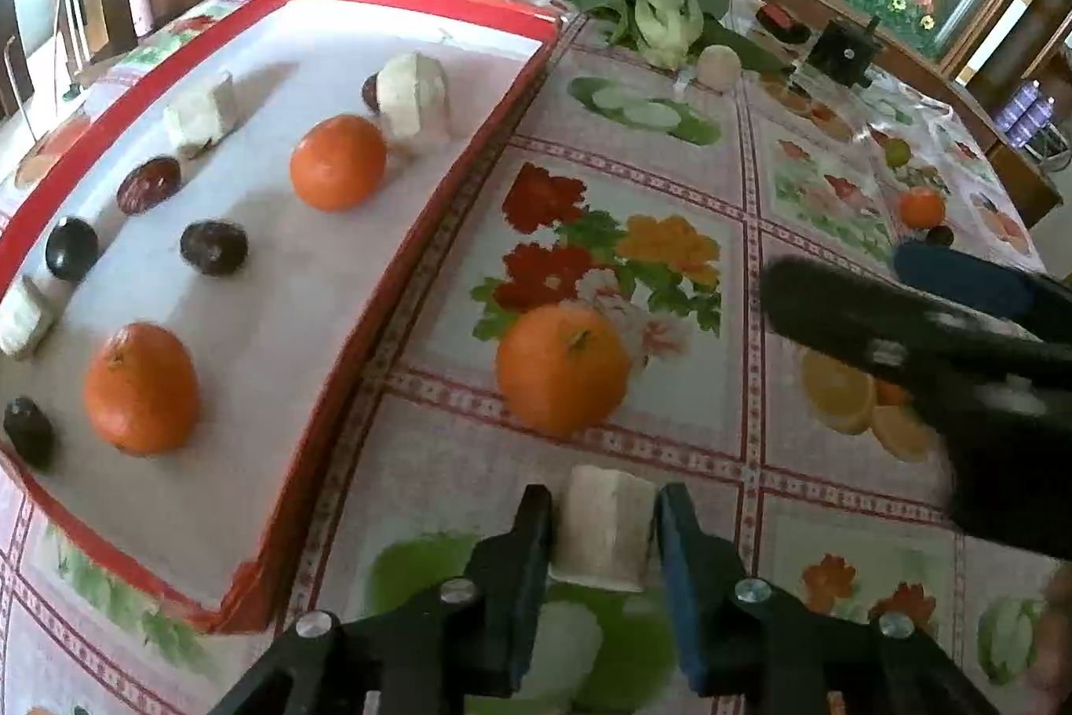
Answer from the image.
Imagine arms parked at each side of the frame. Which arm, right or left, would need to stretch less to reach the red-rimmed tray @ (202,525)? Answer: left
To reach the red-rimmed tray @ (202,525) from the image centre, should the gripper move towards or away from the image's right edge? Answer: away from
